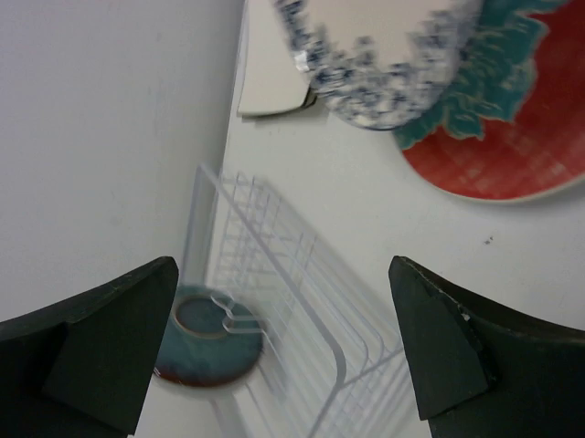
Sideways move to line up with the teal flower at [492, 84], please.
15.9cm right

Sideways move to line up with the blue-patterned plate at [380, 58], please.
6.2cm right

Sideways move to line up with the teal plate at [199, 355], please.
12.4cm left

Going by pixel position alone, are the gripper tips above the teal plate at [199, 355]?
yes

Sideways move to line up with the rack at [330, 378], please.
5.2cm right

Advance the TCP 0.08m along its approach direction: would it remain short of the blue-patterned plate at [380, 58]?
yes

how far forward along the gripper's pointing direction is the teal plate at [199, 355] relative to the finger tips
8.6cm

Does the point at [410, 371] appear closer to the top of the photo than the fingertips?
no

